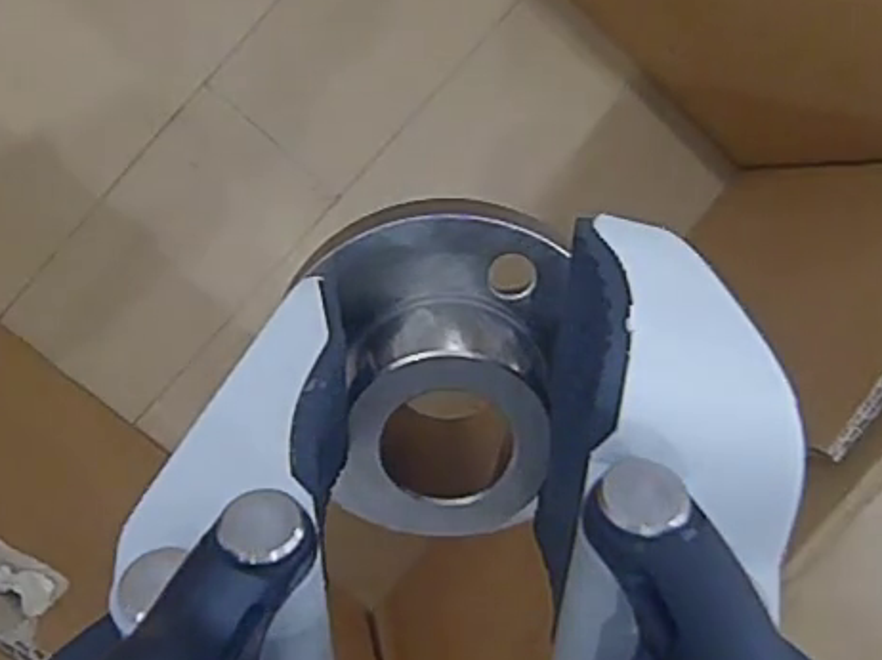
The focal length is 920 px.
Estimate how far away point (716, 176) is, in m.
0.353
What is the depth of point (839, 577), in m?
0.201
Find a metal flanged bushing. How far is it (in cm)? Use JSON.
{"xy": [447, 296], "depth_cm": 12.9}
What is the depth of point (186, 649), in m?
0.077
